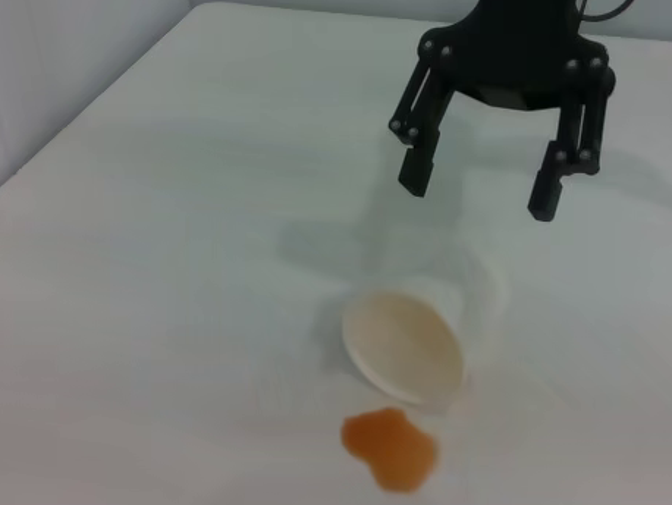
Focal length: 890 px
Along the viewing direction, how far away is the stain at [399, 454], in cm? About 46.4 cm.
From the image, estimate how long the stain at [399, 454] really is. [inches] About 2.0 in.
